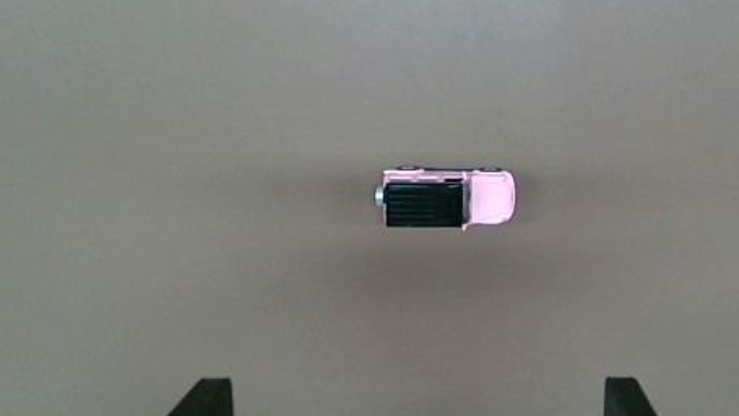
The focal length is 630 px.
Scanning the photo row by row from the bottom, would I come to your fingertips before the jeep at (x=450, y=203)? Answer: Yes.
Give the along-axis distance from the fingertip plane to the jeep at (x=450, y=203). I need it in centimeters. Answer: That'd be 41.2 cm.
